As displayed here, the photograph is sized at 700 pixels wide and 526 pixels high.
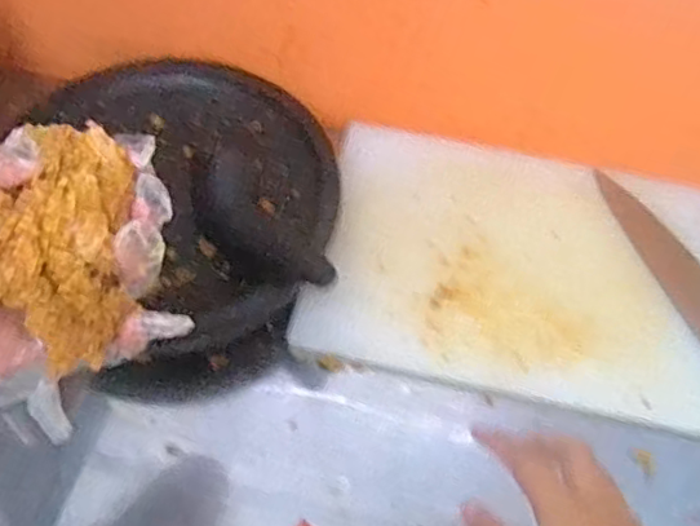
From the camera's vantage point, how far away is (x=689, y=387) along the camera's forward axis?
1.869 feet

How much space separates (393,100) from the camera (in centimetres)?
70.2

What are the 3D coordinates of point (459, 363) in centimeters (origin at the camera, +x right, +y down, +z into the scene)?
(8.7, 8.1, 58.3)

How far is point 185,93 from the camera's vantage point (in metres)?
0.66

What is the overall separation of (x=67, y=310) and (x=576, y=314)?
0.42 metres

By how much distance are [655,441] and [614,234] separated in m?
0.18

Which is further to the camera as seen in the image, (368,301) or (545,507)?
(368,301)

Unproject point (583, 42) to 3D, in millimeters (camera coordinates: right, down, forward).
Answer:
(191, -181, 616)

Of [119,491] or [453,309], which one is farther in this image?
[119,491]

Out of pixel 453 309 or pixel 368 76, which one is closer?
pixel 453 309

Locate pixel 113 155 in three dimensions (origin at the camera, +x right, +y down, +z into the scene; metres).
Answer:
(-0.117, -0.053, 0.356)

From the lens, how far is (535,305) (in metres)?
0.61

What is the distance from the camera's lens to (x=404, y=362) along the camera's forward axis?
1.927ft

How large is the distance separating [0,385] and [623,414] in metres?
0.44

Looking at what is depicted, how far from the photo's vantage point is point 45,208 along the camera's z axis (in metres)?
0.33

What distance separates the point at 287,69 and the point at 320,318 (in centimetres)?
24.9

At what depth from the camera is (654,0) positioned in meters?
0.57

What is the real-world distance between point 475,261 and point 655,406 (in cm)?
18.0

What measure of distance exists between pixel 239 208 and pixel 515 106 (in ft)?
0.90

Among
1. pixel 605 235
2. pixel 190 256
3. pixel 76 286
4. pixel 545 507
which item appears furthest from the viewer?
pixel 605 235

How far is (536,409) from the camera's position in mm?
566

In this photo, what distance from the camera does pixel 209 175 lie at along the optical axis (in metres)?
0.60

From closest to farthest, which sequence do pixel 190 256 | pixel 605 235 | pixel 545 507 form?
1. pixel 545 507
2. pixel 190 256
3. pixel 605 235
